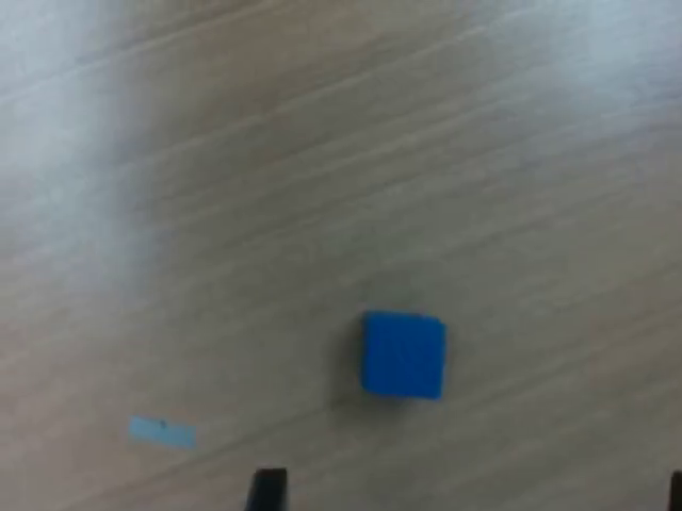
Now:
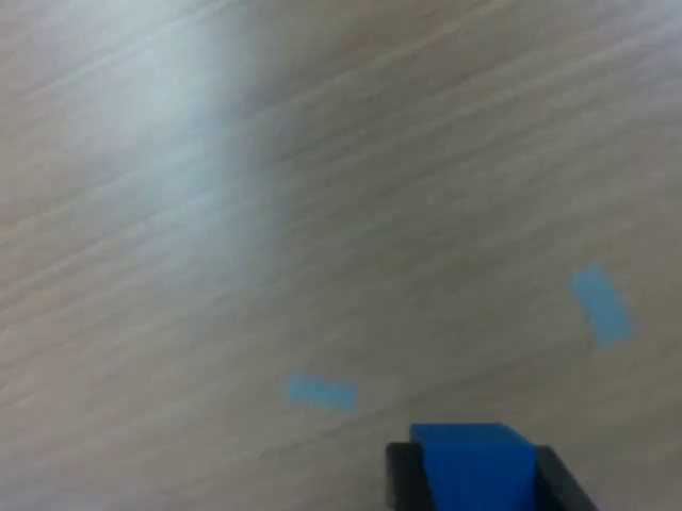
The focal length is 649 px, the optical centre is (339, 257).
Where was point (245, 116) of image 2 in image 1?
[123, 162]
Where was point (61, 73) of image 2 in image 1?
out of view
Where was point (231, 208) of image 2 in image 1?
[104, 245]
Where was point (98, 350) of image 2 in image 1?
out of view
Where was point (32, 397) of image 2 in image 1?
out of view
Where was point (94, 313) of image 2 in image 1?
out of view
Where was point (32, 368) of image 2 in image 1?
out of view
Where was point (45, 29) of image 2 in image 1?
out of view
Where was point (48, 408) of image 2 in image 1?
out of view
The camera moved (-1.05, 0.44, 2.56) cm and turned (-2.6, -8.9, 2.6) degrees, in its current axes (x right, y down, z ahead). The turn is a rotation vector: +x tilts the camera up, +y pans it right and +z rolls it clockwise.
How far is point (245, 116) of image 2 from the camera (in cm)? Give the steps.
In image 1: (123, 162)
Lens distortion: small
Without the rotation = (123, 162) rotated by (2.6, 8.9, -2.6) degrees = (225, 143)
Shift in y = 143 - 116 = 27 px
Pixels from centre = 143 - 257 = -114 px
Depth = (focal length · move down - pixels from centre · move ahead) / shift = (649 · 0.44 - (-114) · 2.56) / 27 = (285.56 - (-291.84)) / 27 = 577.4 / 27 = 21.4 cm
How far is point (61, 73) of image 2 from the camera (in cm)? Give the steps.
In image 1: out of view, so can't triangulate
Depth ≈ 21.6 cm
